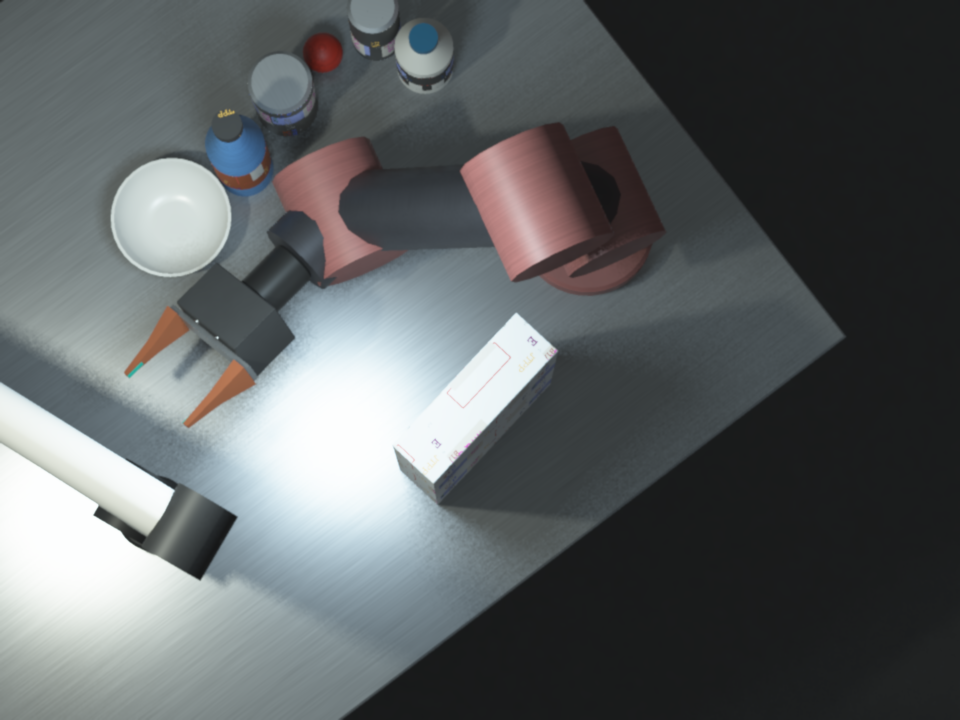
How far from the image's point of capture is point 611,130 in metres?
2.84

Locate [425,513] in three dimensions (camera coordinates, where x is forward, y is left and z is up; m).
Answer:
(2.989, 0.057, -0.161)

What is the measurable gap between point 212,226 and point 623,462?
0.50m

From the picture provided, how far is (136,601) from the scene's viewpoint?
2.98 metres

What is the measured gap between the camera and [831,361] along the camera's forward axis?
12.042 feet

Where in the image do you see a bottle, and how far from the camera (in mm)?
(424, 55), 2933 mm

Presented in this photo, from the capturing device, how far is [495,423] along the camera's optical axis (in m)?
2.78

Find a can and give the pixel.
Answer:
(374, 27)

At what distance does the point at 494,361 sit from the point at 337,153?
28.6 cm

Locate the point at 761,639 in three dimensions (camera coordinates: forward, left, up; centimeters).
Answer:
(362.7, -35.8, -35.5)

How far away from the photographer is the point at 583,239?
265.3 centimetres

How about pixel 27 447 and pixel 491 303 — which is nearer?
pixel 27 447

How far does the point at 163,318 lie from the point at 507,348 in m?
0.38

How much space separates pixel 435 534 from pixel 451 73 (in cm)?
48.9

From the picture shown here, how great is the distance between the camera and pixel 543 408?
118.20 inches

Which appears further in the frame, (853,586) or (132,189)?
(853,586)

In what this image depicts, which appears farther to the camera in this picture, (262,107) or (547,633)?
(547,633)

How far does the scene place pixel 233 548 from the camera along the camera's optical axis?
2.98 metres

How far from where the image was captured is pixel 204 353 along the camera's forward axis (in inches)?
118.45
